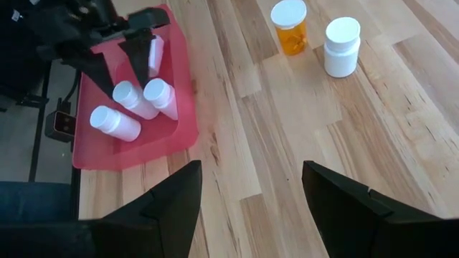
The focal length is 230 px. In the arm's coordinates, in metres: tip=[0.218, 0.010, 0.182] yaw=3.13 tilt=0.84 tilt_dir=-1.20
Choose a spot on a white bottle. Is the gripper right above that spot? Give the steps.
White bottle: pixel (341, 46)
Going straight down, the gripper lands at: (306, 205)
Error right in the picture ≈ 0.064 m
Error up in the picture ≈ 0.162 m
Picture right, in the arm's axes = (cos(yaw), sin(yaw)) = (cos(3.13), sin(3.13)) = (-1.000, 0.012)
Picture up, in the arm's axes = (-sin(yaw), cos(yaw)) = (-0.012, -1.000)
Move = error right × picture right + error up × picture up = 0.064 × (-1.000, 0.012) + 0.162 × (-0.012, -1.000) = (-0.066, -0.161) m
New position = tip + move = (0.218, 0.010) + (-0.066, -0.161) = (0.152, -0.151) m
Distance to move = √((-0.066)² + (-0.161)²) = 0.174 m
Lined up (within 0.02 m)? 0.174 ≥ 0.02, so no
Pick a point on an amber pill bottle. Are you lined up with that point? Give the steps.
Amber pill bottle: pixel (289, 11)
Going straight down, the gripper lands at: (306, 205)
Error right in the picture ≈ 0.013 m (measured parallel to the ground, though from here the point appears left of the landing spot)
Error up in the picture ≈ 0.231 m
Picture right, in the arm's axes = (cos(yaw), sin(yaw)) = (cos(3.13), sin(3.13)) = (-1.000, 0.012)
Picture up, in the arm's axes = (-sin(yaw), cos(yaw)) = (-0.012, -1.000)
Move = error right × picture right + error up × picture up = 0.013 × (-1.000, 0.012) + 0.231 × (-0.012, -1.000) = (-0.016, -0.231) m
New position = tip + move = (0.218, 0.010) + (-0.016, -0.231) = (0.202, -0.221) m
Distance to move = √((-0.016)² + (-0.231)²) = 0.232 m
Lined up (within 0.02 m)? 0.232 ≥ 0.02, so no
